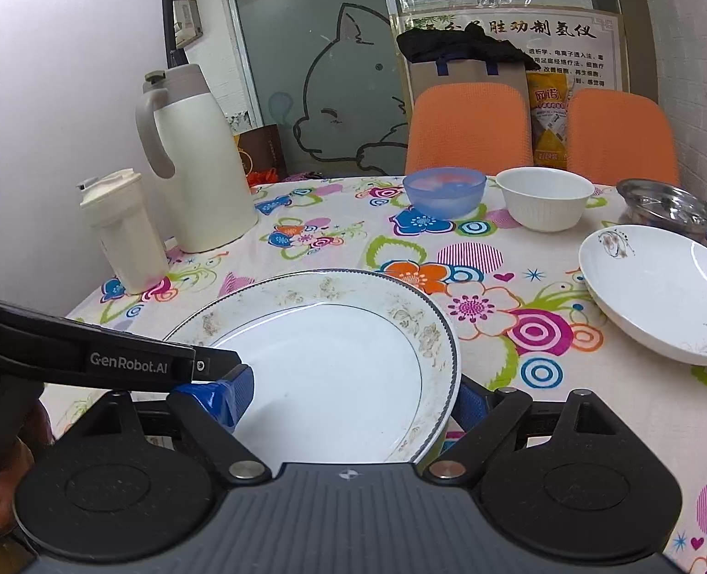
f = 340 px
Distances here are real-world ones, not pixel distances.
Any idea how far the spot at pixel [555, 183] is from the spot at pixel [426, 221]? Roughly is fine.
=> 17 cm
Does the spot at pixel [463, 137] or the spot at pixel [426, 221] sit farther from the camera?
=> The farther one is the spot at pixel [463, 137].
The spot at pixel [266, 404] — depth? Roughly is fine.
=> 16 cm from the camera.
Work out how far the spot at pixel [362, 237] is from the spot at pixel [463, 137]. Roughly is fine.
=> Around 64 cm.
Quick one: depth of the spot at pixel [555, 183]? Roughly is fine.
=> It's 35 cm away.
